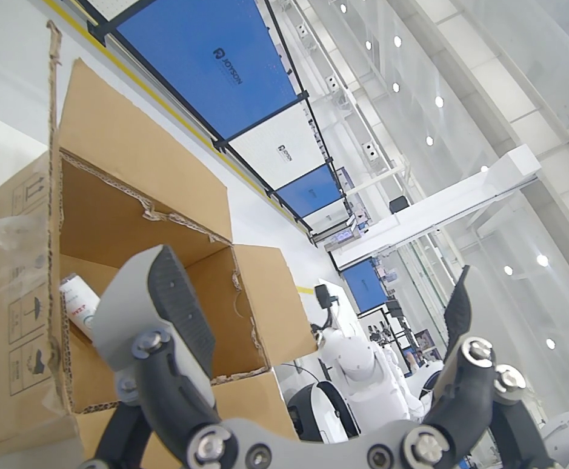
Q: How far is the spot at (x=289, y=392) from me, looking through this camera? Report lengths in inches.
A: ~81.7 inches
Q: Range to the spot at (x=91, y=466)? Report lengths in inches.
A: ~2.7 inches
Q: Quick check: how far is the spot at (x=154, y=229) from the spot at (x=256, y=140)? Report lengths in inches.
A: ~127.7 inches
